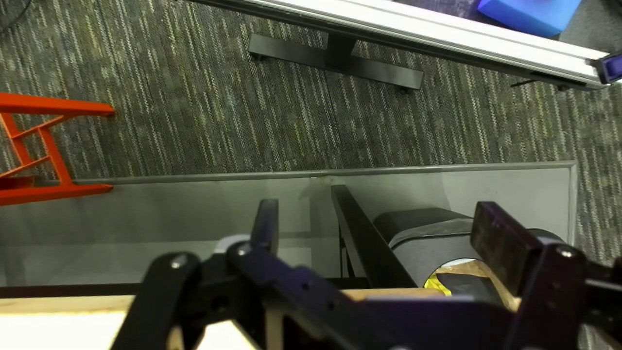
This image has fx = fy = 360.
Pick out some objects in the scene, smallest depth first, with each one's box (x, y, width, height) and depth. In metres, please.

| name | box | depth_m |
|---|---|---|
| orange step ladder | [0, 93, 115, 113] | 0.970 |
| black metal stand | [248, 34, 175, 56] | 1.201 |

